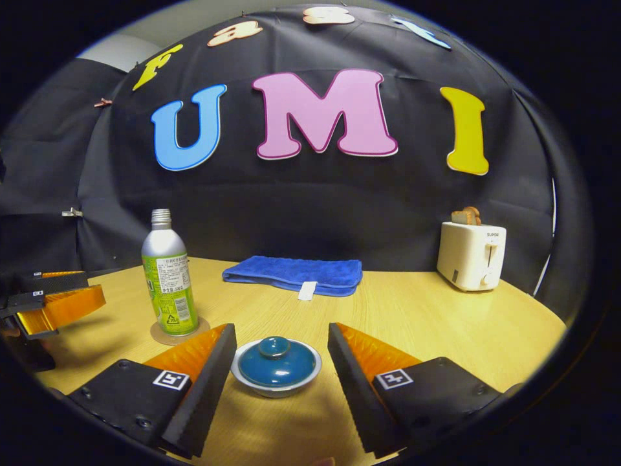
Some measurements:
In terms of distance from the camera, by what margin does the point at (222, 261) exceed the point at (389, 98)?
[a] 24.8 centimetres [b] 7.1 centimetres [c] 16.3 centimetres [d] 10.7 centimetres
a
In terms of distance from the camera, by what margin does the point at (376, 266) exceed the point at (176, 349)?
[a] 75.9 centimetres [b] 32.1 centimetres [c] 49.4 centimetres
c
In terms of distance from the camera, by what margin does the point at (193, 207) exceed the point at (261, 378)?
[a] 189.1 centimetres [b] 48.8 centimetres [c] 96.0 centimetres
b
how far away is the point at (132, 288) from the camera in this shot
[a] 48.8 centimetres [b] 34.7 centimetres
b
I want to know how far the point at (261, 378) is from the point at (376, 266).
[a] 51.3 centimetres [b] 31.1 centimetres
a
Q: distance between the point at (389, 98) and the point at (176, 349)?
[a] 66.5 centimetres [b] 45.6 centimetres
a
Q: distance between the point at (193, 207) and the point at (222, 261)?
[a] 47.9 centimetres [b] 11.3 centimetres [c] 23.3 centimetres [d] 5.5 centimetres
c
